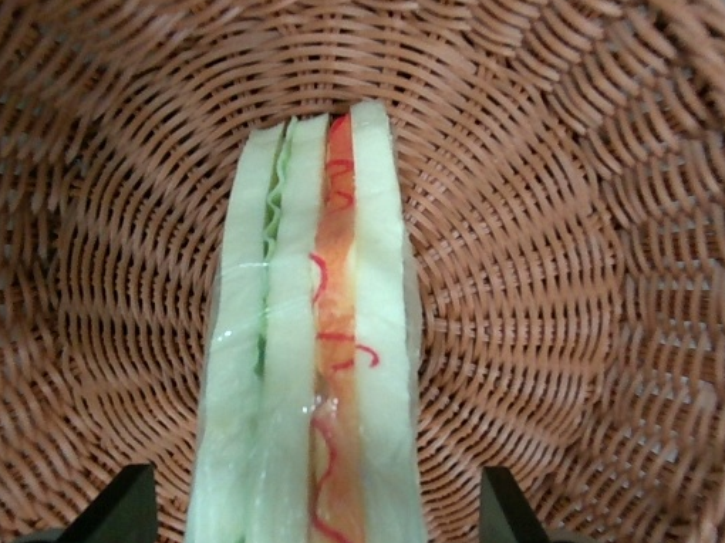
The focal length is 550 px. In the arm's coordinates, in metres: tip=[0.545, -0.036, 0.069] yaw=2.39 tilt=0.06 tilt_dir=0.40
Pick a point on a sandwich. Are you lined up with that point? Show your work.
Sandwich: pixel (310, 418)
Going straight down, the gripper lands at: (322, 473)
Error right in the image ≈ 0.002 m
Error up in the image ≈ 0.035 m
Image right, in the arm's axes = (cos(yaw), sin(yaw)) = (cos(2.39), sin(2.39)) = (-0.731, 0.683)
Image up, in the arm's axes = (-sin(yaw), cos(yaw)) = (-0.683, -0.731)
Move = error right × image right + error up × image up = 0.002 × (-0.731, 0.683) + 0.035 × (-0.683, -0.731) = (-0.025, -0.024) m
Goal = tip + move = (0.545, -0.036) + (-0.025, -0.024) = (0.520, -0.060) m
Distance to move = √((-0.025)² + (-0.024)²) = 0.035 m
Lined up (within 0.02 m)? 0.035 ≥ 0.02, so no
